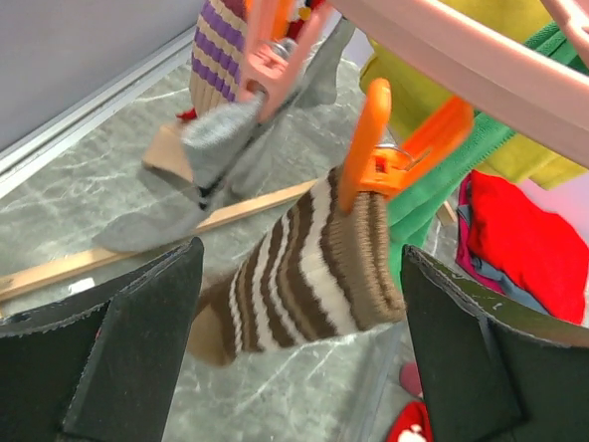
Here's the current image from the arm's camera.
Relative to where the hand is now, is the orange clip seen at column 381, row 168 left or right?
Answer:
Right
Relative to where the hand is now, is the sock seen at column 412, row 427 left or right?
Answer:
Right
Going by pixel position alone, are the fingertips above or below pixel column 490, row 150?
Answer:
Below
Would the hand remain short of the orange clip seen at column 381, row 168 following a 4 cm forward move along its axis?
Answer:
No
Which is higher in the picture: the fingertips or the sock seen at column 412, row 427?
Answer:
The fingertips
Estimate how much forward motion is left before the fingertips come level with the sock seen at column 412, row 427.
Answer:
Approx. 1.1 cm
